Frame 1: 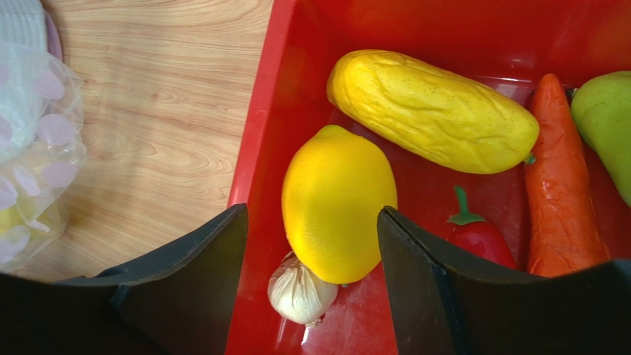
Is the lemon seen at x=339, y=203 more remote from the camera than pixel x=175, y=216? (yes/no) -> no
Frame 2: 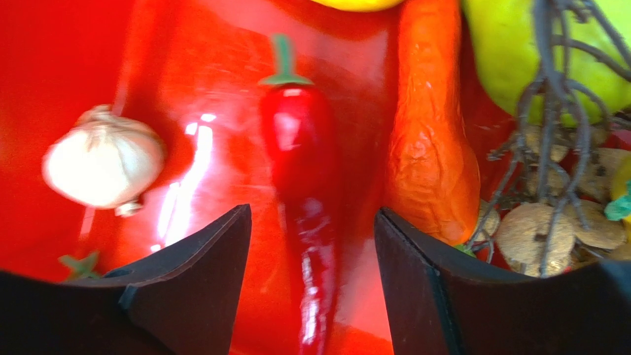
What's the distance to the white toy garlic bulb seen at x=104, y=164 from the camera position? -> about 134 millimeters
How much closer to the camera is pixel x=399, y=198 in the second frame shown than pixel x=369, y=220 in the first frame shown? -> 28 millimeters
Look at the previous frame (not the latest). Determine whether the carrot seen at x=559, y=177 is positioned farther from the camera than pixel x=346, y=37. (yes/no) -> no
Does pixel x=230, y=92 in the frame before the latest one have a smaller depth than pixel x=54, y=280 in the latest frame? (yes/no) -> no
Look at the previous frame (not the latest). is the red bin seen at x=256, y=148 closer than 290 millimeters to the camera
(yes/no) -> yes
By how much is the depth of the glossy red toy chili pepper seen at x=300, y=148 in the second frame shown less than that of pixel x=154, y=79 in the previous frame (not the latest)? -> 165 millimeters
